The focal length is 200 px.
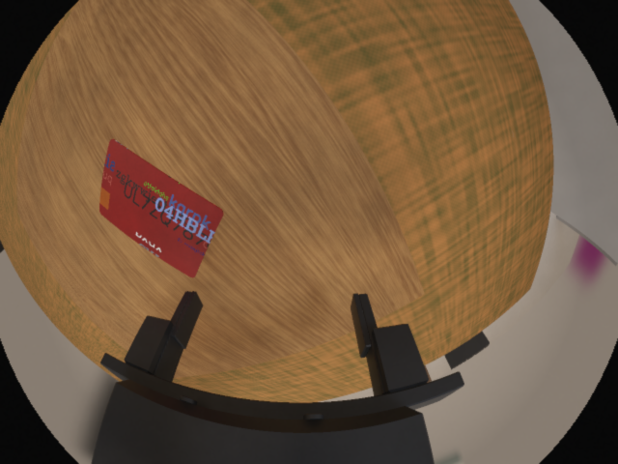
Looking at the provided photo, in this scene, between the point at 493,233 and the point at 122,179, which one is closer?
the point at 122,179

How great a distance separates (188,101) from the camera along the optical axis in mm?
66

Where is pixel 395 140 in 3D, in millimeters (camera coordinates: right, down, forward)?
(40, -42, 81)

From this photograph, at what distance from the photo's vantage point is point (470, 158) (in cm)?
8.4

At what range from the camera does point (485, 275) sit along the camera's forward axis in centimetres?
13.2

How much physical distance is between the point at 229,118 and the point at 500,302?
31.8 centimetres

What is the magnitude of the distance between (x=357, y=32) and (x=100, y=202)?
17.2 cm

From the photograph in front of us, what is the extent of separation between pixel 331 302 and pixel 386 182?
0.265 ft

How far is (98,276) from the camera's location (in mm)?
111

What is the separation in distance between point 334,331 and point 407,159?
0.128 meters

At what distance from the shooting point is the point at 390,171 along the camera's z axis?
88 mm

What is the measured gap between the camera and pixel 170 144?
74mm

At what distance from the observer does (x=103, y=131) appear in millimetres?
63

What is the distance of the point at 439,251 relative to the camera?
11.3cm

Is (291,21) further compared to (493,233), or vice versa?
(493,233)

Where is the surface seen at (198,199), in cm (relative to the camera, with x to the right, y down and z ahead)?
(-5.4, -1.6, 8.8)
